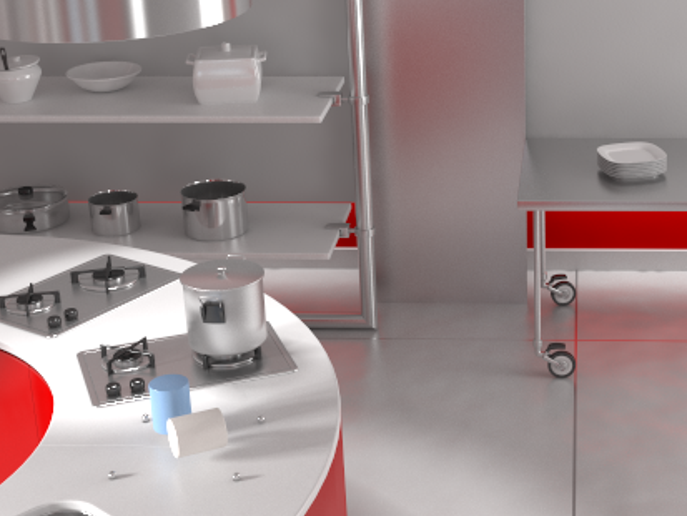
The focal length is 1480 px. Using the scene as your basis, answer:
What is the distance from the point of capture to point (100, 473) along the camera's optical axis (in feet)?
9.83

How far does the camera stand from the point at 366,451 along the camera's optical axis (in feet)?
15.7

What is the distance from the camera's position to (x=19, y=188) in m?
5.74

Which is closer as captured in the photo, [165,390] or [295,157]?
[165,390]

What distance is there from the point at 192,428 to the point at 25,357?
2.42ft

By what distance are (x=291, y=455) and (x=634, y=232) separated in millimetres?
3319

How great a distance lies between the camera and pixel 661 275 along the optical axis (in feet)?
19.7

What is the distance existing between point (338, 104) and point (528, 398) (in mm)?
1260

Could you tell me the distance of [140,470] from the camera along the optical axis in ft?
9.84

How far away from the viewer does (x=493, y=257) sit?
576cm

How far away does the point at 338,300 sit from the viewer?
596 centimetres

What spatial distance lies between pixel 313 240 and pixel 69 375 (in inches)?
82.7

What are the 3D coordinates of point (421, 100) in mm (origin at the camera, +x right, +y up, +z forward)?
(296, 594, 5570)

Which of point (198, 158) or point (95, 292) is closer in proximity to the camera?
point (95, 292)

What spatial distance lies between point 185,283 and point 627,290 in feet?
9.64

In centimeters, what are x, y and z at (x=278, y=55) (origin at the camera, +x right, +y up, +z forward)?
(-24, 77, 567)

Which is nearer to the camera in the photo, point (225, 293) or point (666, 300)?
point (225, 293)

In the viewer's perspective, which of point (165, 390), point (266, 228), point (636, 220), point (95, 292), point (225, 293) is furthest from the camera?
point (636, 220)

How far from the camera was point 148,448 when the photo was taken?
308cm

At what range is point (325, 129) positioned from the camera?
5748 mm

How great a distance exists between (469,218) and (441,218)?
110 millimetres

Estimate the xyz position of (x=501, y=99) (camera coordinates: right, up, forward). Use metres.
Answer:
(0.59, 0.60, 5.52)

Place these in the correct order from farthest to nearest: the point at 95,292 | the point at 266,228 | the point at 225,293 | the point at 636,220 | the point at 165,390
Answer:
the point at 636,220 → the point at 266,228 → the point at 95,292 → the point at 225,293 → the point at 165,390
